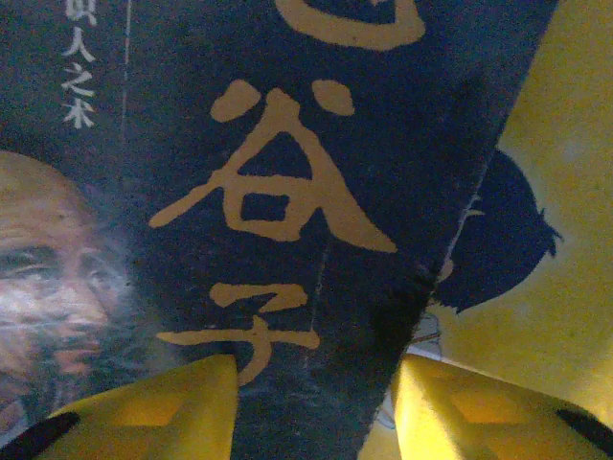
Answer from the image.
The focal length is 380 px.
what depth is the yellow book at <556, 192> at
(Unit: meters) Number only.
0.075
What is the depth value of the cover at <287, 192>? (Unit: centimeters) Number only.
7.2
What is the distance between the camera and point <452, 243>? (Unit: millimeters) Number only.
76
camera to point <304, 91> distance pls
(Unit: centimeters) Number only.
6.4
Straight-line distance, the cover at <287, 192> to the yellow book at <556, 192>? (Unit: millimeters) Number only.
54
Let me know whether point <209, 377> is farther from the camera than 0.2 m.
no
